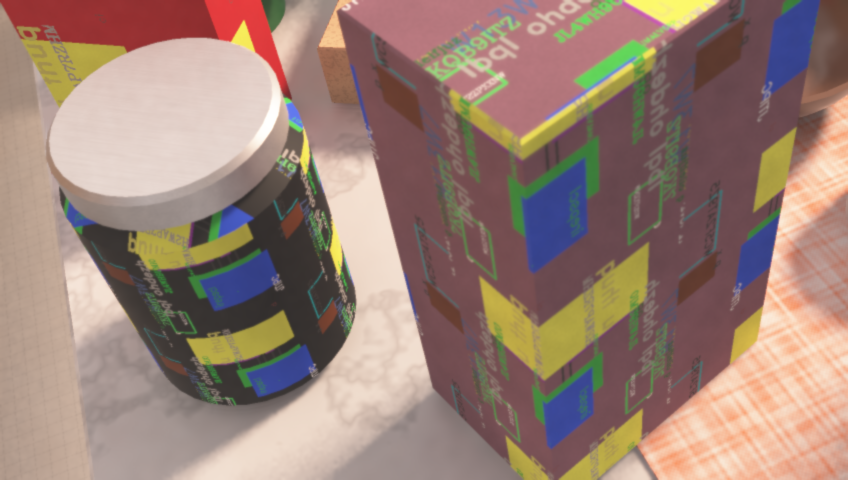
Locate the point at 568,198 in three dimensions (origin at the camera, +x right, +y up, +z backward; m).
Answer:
(0.032, 0.009, -0.230)

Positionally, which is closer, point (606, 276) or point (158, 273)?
point (606, 276)

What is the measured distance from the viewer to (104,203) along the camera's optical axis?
0.983ft

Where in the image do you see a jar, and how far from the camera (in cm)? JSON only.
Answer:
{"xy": [206, 217], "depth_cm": 30.9}

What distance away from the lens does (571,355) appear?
0.907ft

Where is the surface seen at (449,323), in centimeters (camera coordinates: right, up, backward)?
(0.8, -2.5, -31.3)

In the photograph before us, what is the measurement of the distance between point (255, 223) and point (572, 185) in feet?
0.397

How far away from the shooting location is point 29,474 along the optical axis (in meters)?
1.451

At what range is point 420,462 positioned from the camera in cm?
35.7

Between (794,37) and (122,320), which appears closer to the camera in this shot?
(794,37)

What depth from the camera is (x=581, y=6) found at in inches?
9.11

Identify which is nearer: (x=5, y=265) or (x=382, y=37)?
(x=382, y=37)

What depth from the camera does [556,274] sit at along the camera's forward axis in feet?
0.808

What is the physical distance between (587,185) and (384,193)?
77 millimetres

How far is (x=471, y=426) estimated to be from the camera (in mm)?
360

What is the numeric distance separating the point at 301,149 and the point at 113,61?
2.80 inches

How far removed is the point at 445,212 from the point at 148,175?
9.6 centimetres

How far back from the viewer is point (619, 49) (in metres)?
0.220
